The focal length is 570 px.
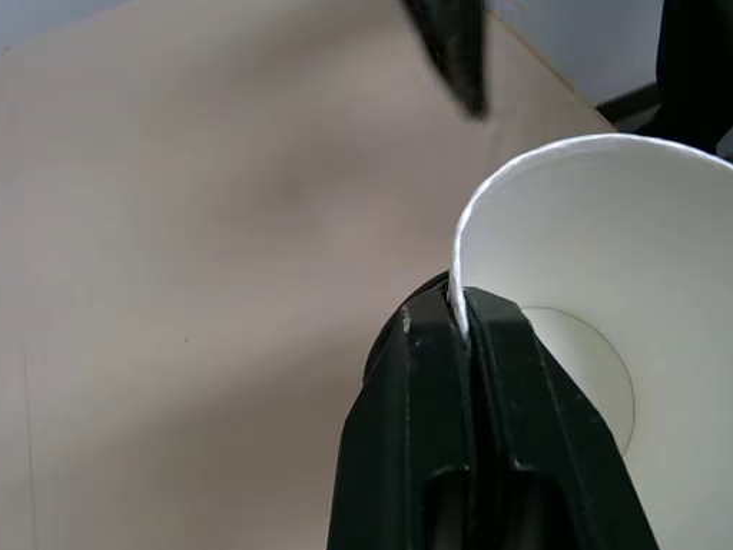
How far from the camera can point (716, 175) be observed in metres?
0.085

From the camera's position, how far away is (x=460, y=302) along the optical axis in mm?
78

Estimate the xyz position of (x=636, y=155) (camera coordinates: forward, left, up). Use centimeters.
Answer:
(8.9, -4.4, 2.0)

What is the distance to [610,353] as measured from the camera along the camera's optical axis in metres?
0.146

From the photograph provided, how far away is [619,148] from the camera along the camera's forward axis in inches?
3.53

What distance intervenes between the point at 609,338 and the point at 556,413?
9.3 cm

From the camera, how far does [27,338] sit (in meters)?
0.352

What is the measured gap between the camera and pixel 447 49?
11.1 cm

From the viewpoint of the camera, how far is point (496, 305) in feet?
0.257

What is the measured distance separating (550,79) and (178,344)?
0.291 meters

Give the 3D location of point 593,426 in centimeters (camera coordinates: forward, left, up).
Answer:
(6.1, -2.5, -1.7)

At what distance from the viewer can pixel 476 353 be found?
7.1 centimetres

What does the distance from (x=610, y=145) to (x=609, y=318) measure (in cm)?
6.4

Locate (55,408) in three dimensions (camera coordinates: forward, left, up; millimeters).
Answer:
(323, 175, -75)

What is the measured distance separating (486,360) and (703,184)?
0.051 m

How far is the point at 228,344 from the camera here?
1.055ft

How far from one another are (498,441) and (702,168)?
5.8 centimetres

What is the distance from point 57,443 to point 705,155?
335 millimetres
